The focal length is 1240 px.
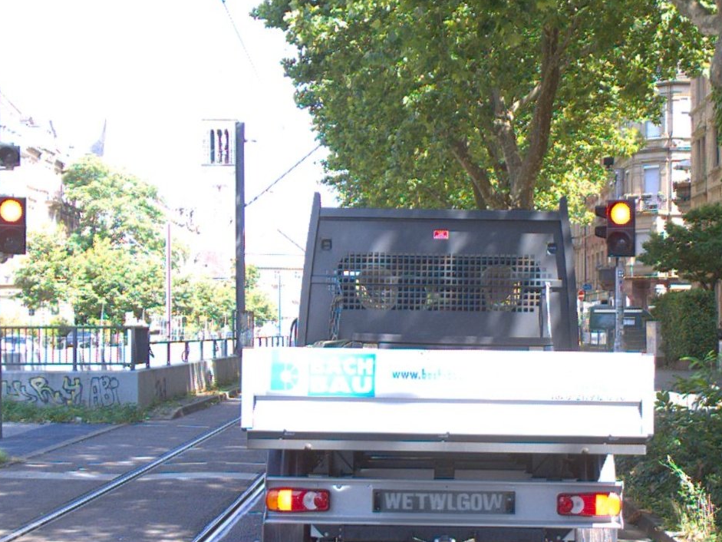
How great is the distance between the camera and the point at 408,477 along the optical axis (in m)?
7.42

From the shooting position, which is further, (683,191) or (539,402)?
(683,191)

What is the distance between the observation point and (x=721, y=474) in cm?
938

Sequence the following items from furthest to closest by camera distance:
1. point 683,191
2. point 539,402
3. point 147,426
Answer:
point 683,191 > point 147,426 > point 539,402

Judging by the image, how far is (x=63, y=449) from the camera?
1572cm

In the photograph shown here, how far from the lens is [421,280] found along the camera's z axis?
8.59 meters

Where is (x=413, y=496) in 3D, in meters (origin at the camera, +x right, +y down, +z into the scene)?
(0.29, 1.15, 6.63)

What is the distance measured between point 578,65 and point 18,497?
22449mm

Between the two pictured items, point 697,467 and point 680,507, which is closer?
point 680,507

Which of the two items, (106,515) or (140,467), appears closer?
(106,515)

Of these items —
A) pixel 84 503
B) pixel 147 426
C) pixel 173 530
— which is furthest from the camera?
pixel 147 426

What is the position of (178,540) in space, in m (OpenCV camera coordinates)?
(-1.34, 1.88, 9.10)

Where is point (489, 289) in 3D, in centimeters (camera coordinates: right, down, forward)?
(90, 13, 862)

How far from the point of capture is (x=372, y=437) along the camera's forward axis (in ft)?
20.3

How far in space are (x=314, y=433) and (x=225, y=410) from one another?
1774cm

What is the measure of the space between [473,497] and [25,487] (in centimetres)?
671

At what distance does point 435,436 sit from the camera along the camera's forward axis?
6.19 m

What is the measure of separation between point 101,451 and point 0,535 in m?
6.22

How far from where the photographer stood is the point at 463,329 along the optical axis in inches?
339

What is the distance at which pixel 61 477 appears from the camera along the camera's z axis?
12805 millimetres

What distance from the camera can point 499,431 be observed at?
20.2 ft

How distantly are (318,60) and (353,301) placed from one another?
2216 cm

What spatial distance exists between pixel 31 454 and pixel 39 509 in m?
4.52
